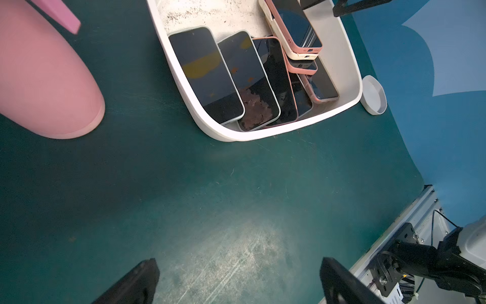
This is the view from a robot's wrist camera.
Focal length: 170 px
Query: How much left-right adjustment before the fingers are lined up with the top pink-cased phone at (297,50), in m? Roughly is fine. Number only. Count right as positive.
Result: 0.10
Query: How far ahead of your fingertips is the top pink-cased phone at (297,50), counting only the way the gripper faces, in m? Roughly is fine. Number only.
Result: 0.29
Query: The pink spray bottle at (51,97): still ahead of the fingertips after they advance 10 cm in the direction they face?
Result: No.
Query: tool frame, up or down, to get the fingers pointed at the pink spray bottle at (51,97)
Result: up
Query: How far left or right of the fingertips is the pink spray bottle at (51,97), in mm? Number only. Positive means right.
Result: -153
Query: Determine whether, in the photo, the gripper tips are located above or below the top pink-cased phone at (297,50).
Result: Below.
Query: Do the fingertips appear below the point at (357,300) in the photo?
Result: No.
